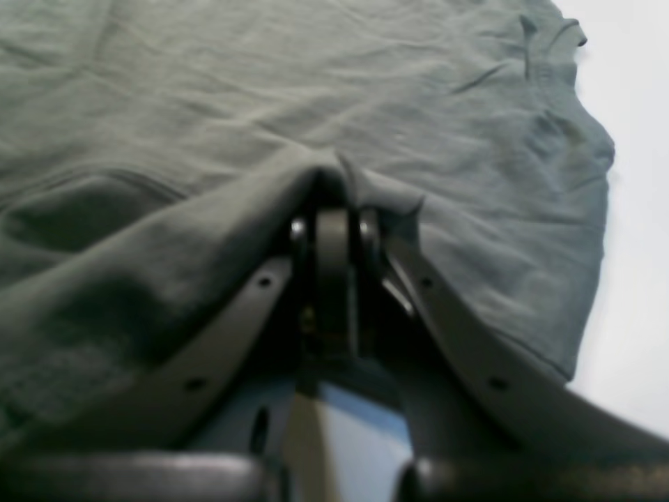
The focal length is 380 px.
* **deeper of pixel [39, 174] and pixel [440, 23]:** pixel [440, 23]
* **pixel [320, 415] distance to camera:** 4 inches
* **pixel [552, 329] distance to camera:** 5 inches
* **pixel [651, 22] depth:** 15 inches
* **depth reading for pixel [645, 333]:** 6 inches
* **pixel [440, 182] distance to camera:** 6 inches
